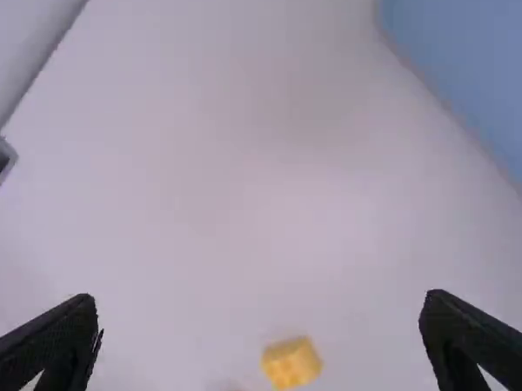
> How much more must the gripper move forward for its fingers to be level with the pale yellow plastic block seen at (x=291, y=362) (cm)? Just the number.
13.9
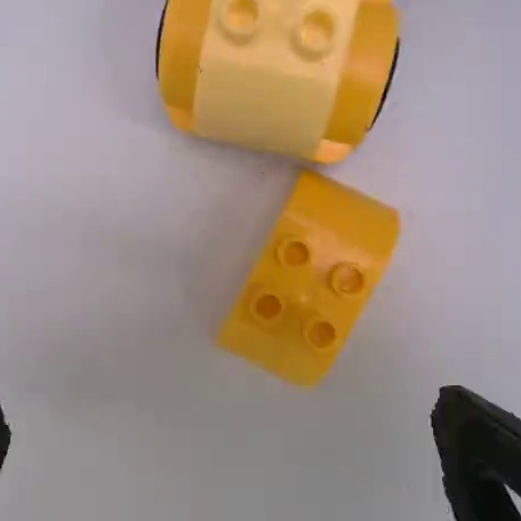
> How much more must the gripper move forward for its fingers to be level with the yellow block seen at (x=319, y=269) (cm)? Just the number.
3.7
